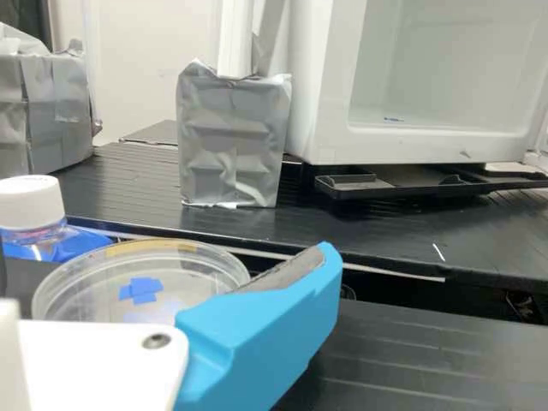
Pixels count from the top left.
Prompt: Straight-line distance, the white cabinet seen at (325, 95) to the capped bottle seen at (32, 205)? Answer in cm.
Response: ~23.8 cm

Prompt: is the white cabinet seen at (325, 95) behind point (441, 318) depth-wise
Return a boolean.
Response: true

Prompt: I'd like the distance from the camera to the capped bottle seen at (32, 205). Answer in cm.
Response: ~23.4 cm

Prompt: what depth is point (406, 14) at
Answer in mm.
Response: ~627 mm

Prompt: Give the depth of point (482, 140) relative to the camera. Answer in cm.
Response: ~43.7 cm

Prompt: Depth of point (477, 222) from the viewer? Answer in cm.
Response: ~35.5 cm

